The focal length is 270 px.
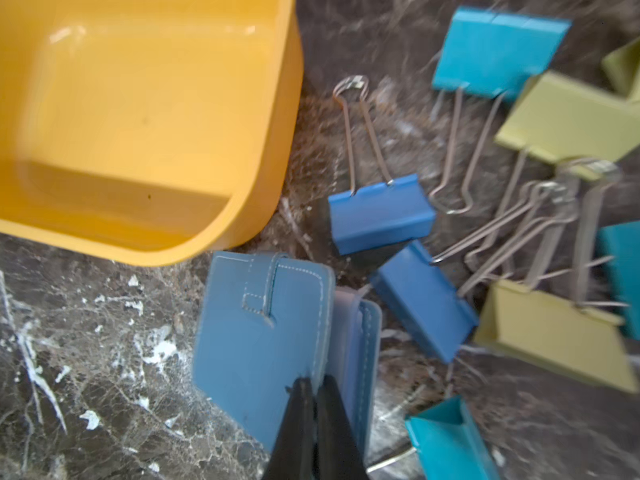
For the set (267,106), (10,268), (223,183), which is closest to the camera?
(267,106)

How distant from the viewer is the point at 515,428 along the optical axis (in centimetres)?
14.1

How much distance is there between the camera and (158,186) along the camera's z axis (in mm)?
185

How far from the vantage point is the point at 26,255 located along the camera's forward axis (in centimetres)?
20.1

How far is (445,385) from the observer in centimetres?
14.8

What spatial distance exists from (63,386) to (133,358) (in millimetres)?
62

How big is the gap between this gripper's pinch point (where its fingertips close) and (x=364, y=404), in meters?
0.022

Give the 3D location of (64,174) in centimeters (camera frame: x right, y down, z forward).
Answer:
(-19.7, -4.7, 19.9)

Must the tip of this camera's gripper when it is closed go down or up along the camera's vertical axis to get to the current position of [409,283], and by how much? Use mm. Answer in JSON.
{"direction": "up", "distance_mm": 31}

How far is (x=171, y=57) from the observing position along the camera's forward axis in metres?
0.193

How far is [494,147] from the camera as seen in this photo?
0.153 metres

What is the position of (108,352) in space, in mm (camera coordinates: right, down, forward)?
(-148, 73, 181)

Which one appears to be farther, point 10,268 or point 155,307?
point 10,268

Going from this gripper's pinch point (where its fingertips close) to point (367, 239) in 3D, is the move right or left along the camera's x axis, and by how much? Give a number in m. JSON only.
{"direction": "right", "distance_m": 0.028}

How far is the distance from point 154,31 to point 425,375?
0.284 m

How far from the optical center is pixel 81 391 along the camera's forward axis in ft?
0.597

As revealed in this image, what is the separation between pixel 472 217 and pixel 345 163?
0.077 metres

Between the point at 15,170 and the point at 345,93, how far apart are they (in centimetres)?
25.8

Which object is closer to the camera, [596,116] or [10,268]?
[596,116]

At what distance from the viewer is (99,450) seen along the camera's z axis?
176 mm

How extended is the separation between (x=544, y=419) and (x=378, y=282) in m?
0.103

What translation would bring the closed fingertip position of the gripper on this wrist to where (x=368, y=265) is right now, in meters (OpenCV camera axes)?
(0.031, -0.037, 0.064)

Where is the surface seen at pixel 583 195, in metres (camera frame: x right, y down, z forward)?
(0.136, -0.021, 0.145)

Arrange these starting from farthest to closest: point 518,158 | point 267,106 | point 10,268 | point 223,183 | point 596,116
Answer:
1. point 10,268
2. point 223,183
3. point 518,158
4. point 596,116
5. point 267,106

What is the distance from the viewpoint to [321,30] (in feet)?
0.575

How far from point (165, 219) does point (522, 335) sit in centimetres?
21.0
